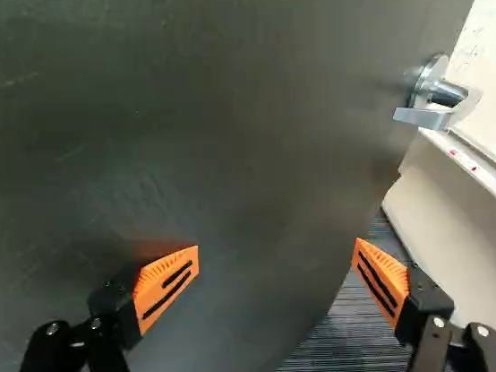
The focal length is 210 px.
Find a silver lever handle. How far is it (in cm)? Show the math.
Location: (432, 89)
Endpoints: (416, 84), (462, 118)
Apparent size = √((462 - 416)² + (118 - 84)²) = 57 px
Actual size ≈ 7.4 cm
Distance = focal length · actual size / apparent size = 210 · 7.4 / 57 = 27.3 cm
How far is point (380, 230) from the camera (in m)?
1.335
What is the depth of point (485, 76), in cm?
69.9
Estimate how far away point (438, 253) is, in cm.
104.4
